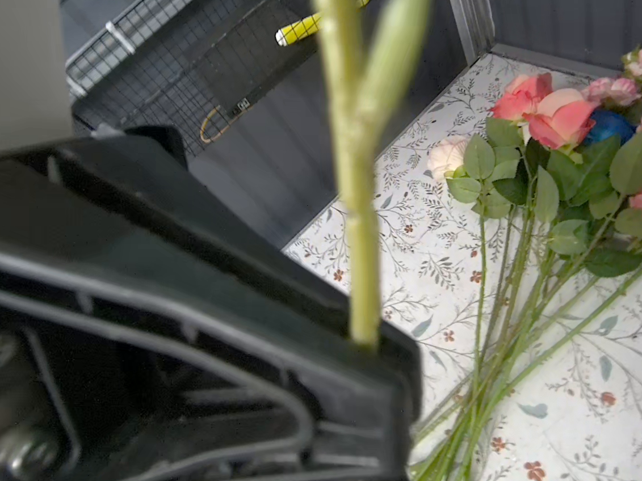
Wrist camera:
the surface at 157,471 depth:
3 in
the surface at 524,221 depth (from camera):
18 in
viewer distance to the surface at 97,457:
3 in
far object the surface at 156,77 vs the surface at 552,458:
the surface at 156,77
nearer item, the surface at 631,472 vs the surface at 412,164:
the surface at 631,472
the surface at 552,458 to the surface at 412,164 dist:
16 in
